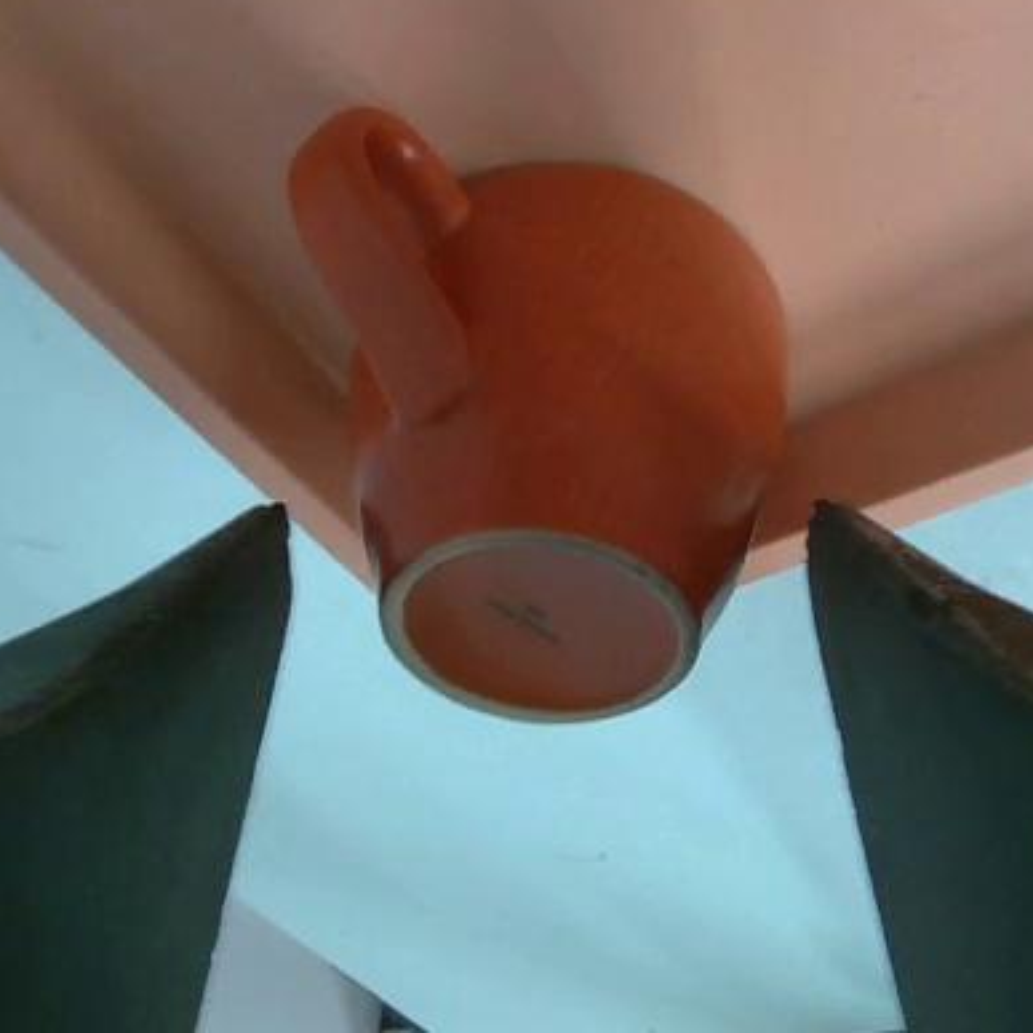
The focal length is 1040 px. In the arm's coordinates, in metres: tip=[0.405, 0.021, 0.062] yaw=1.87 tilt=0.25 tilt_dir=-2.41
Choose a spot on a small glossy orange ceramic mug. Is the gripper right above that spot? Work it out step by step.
Small glossy orange ceramic mug: pixel (567, 396)
Where the gripper would land: (541, 518)
Error right in the image ≈ 0.005 m
Error up in the image ≈ 0.030 m
Image right, in the arm's axes = (cos(yaw), sin(yaw)) = (cos(1.87), sin(1.87)) = (-0.295, 0.956)
Image up, in the arm's axes = (-sin(yaw), cos(yaw)) = (-0.956, -0.295)
Move = error right × image right + error up × image up = 0.005 × (-0.295, 0.956) + 0.030 × (-0.956, -0.295) = (-0.030, -0.004) m
Target = tip + move = (0.405, 0.021) + (-0.030, -0.004) = (0.375, 0.017) m
Length of the move = √((-0.030)² + (-0.004)²) = 0.030 m
Lined up (within 0.02 m)? 0.030 ≥ 0.02, so no
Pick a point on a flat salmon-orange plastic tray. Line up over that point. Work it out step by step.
Flat salmon-orange plastic tray: pixel (980, 20)
Where the gripper would land: (541, 518)
Error right in the image ≈ 0.053 m
Error up in the image ≈ 0.063 m
Image right, in the arm's axes = (cos(yaw), sin(yaw)) = (cos(1.87), sin(1.87)) = (-0.295, 0.956)
Image up, in the arm's axes = (-sin(yaw), cos(yaw)) = (-0.956, -0.295)
Move = error right × image right + error up × image up = 0.053 × (-0.295, 0.956) + 0.063 × (-0.956, -0.295) = (-0.076, 0.032) m
Target = tip + move = (0.405, 0.021) + (-0.076, 0.032) = (0.329, 0.053) m
Length of the move = √((-0.076)² + 0.032²) = 0.082 m
Lined up already (within 0.02 m)? 0.082 ≥ 0.02, so no
